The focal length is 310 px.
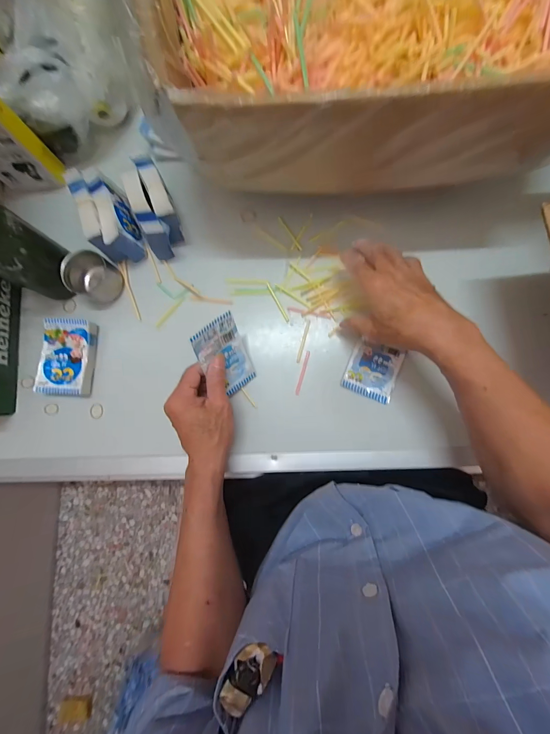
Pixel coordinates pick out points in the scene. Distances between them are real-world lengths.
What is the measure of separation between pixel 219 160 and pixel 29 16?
34.5cm

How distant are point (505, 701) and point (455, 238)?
1.661 ft

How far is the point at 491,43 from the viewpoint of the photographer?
27.0 centimetres

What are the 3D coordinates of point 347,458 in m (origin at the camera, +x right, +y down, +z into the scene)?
(0.101, 0.127, 0.436)

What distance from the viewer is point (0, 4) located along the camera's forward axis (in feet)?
1.364

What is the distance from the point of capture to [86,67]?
418 millimetres

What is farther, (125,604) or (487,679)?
(125,604)

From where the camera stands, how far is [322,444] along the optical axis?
436 millimetres

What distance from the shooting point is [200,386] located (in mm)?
389

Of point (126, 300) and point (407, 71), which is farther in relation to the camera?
point (126, 300)

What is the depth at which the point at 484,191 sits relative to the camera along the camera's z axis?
0.428 m

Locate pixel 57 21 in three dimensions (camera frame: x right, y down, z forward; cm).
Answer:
(-28.7, -45.5, 41.4)

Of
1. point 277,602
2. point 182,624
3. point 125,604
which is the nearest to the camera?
point 277,602

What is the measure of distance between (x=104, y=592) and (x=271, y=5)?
4.819 feet

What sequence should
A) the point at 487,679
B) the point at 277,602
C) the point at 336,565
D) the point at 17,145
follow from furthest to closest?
the point at 17,145 > the point at 336,565 > the point at 277,602 > the point at 487,679

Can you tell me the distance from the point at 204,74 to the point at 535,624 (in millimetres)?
482

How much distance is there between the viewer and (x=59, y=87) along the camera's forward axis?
1.328ft

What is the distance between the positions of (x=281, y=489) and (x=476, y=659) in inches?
11.59

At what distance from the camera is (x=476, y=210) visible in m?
0.444

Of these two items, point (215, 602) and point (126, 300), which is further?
point (126, 300)

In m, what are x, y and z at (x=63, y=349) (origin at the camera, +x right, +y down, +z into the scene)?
(-0.300, -0.024, 0.445)

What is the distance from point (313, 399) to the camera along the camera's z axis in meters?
0.440

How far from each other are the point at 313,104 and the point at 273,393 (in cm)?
31.3
